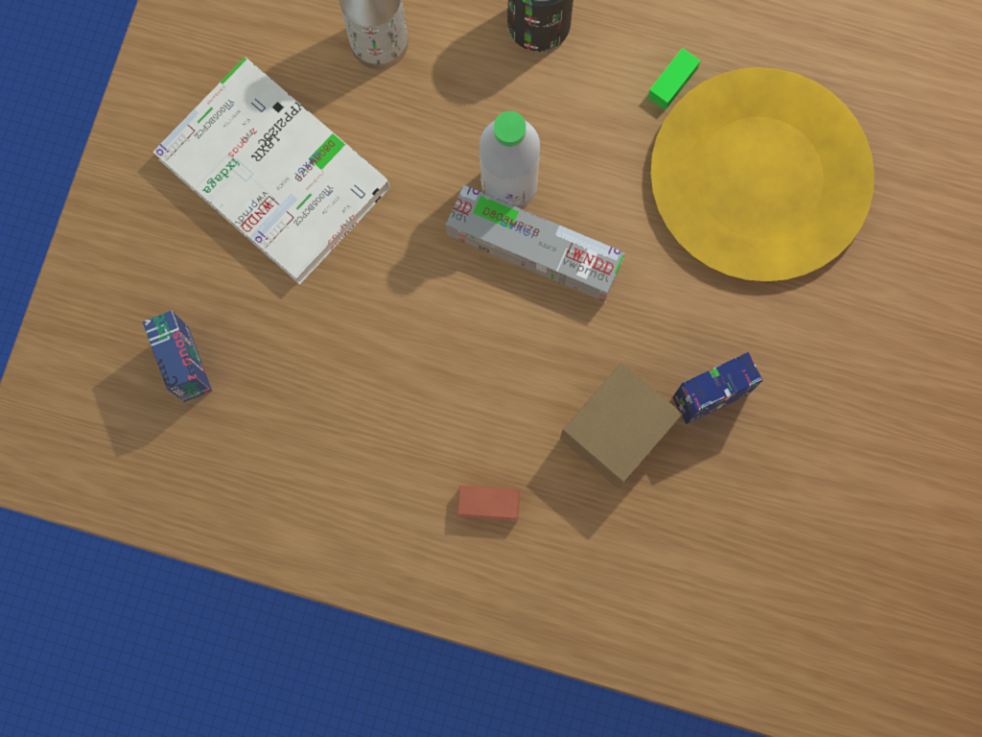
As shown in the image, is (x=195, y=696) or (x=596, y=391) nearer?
(x=596, y=391)

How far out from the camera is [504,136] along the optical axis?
4.418 feet

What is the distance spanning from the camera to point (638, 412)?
1.409 metres

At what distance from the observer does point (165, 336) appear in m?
1.413

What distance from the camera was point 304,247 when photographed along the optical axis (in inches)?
58.34

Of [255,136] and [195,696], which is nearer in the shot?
[255,136]

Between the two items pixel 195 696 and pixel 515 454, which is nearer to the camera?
pixel 515 454

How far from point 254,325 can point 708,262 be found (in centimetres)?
46.6

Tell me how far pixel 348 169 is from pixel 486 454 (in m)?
0.324

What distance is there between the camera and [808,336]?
1.487 meters

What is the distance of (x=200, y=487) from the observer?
1465 millimetres

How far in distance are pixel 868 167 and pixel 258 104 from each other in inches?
24.84

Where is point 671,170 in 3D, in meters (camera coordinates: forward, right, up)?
(1.507, 0.186, 0.204)

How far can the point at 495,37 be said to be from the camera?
1.549 m

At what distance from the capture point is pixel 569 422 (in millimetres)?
1408

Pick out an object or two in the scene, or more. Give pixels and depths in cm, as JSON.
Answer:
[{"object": "block", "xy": [488, 503], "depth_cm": 143.5}, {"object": "box", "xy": [176, 356], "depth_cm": 140.9}]

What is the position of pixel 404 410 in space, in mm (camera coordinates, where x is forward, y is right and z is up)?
(1477, -88, -42)

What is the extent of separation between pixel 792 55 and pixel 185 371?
710mm
